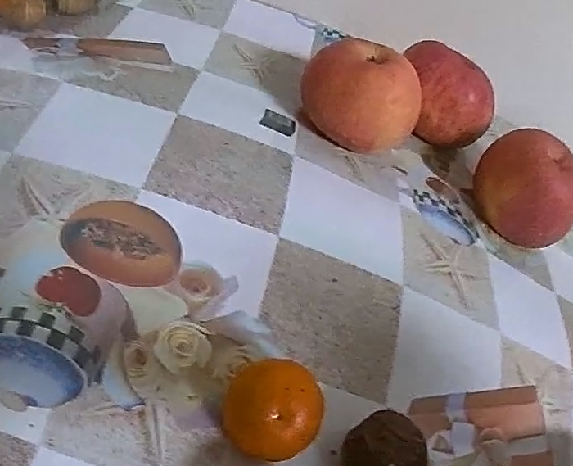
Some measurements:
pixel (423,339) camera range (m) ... 0.236
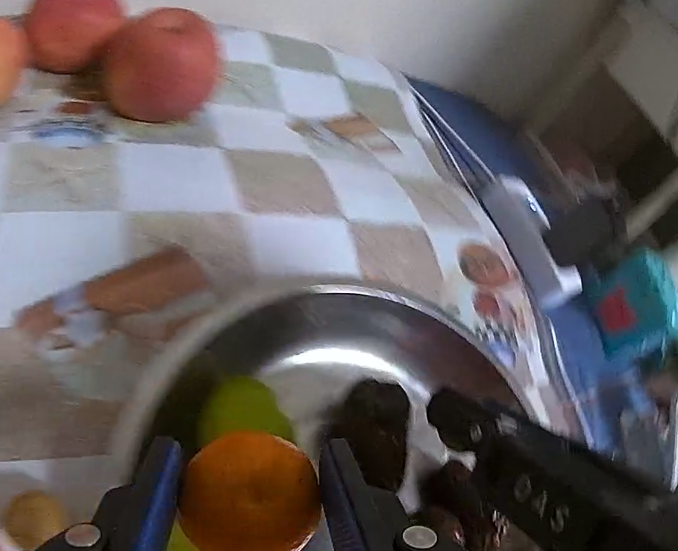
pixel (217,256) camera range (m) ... 0.228
